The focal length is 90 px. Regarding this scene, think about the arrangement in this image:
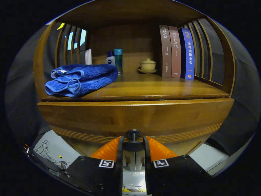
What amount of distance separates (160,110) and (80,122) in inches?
5.61

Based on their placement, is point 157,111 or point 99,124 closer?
point 157,111

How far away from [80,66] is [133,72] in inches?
11.27

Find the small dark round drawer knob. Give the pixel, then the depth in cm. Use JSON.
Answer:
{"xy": [133, 133], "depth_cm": 13.1}

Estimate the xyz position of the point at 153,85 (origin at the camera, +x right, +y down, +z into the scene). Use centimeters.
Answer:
(5.1, -3.2, 19.5)

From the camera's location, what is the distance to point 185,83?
0.691ft

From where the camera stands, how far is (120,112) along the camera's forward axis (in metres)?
0.126

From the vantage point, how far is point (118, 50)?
0.338m

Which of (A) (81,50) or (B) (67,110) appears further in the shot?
(A) (81,50)

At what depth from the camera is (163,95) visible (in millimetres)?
136

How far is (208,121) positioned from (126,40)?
528mm

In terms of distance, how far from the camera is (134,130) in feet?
0.436

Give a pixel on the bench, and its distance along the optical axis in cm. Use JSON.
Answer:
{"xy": [154, 86], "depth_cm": 18.2}

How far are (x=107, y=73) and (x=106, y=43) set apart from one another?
32.0 centimetres

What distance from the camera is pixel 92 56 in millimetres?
435

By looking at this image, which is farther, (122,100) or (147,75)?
(147,75)

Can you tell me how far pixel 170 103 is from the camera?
116 mm

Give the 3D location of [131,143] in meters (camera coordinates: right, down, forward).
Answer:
(0.001, 0.075, 0.113)

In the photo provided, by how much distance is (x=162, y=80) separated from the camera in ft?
0.817
